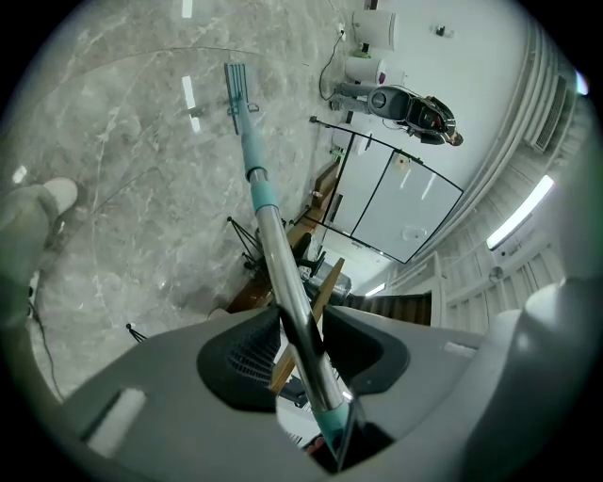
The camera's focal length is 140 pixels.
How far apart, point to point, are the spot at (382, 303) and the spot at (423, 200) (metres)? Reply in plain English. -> The Euclidean distance from the spot at (382, 303) to the spot at (423, 200) measures 2.467 metres.
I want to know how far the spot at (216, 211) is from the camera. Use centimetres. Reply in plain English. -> From where the picture was taken, the spot at (216, 211) is about 74.5 centimetres away.
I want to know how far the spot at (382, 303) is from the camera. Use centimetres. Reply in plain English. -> From the lens, the spot at (382, 303) is about 279.1 centimetres away.
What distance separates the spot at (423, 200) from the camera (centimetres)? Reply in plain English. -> The distance from the camera to the spot at (423, 200) is 125.1 centimetres.
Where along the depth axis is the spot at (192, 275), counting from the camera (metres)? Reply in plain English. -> The spot at (192, 275) is at a depth of 0.760 metres.
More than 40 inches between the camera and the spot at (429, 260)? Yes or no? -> Yes.
